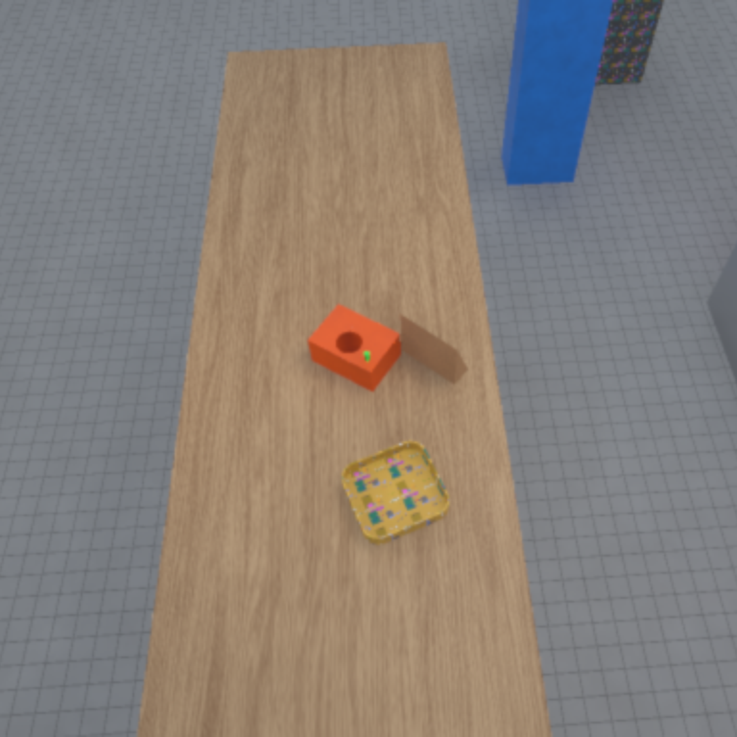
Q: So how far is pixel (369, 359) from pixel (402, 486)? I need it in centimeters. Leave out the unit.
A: 21.2
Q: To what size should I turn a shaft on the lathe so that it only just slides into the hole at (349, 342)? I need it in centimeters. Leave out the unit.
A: 4.5
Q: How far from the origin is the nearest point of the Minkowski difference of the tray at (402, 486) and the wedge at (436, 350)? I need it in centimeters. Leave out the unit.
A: 13.7
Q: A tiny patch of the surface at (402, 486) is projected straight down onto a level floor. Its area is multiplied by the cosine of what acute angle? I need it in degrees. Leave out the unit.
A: 0
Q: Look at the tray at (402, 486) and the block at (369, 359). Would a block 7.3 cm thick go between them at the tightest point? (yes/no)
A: yes
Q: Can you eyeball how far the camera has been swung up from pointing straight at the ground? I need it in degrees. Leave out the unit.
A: 34
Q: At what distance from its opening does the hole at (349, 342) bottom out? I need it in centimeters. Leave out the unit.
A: 5.5
